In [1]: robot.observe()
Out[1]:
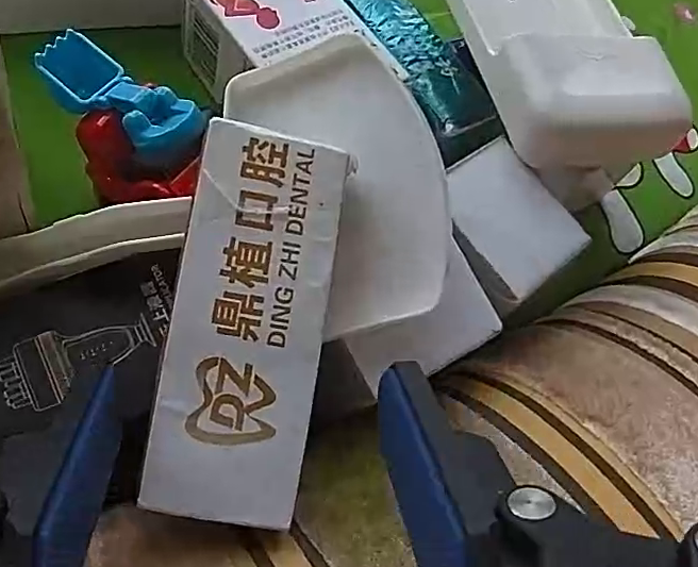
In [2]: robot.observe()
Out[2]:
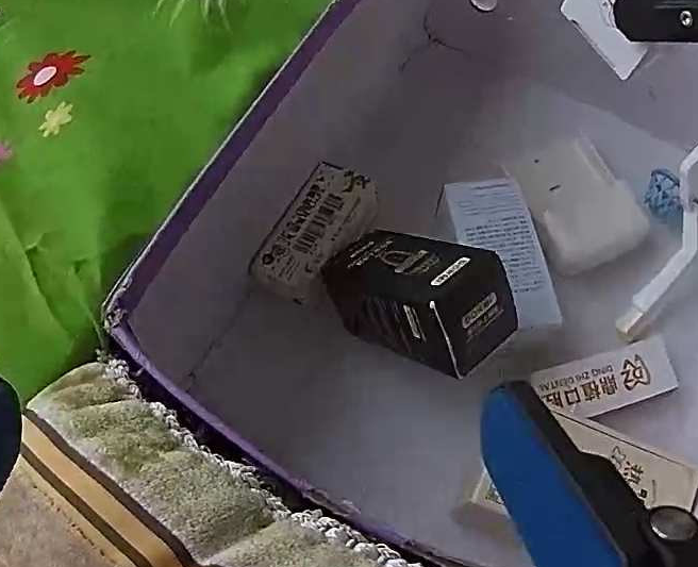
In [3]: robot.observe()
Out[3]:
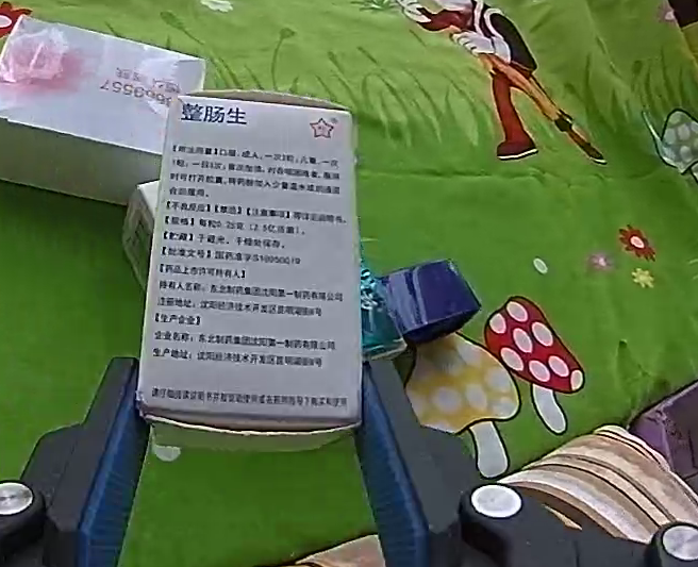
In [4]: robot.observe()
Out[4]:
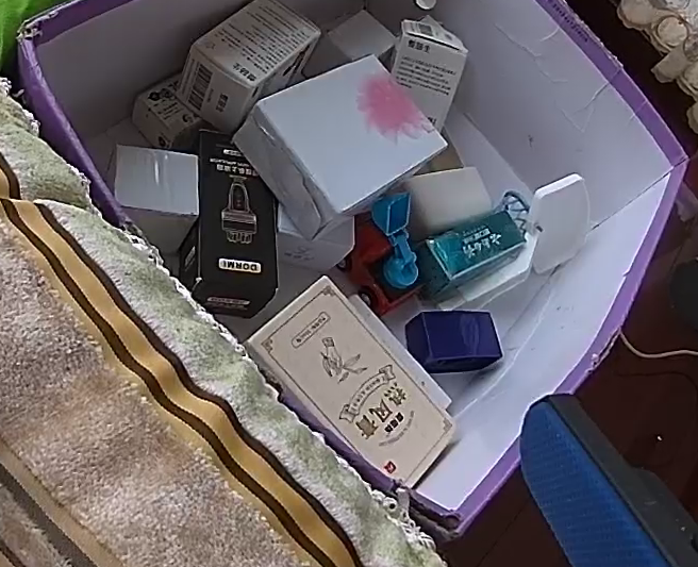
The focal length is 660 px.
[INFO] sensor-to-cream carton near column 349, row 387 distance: 28 cm
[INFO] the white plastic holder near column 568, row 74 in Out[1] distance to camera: 17 cm
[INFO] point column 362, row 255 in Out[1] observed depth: 14 cm
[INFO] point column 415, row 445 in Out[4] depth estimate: 28 cm
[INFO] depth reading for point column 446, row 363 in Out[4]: 35 cm
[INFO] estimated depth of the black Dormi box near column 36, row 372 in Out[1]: 13 cm
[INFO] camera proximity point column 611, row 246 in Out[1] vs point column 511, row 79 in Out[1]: point column 511, row 79 in Out[1]
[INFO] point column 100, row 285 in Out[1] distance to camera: 14 cm
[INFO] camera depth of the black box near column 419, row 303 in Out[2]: 26 cm
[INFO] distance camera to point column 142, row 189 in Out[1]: 16 cm
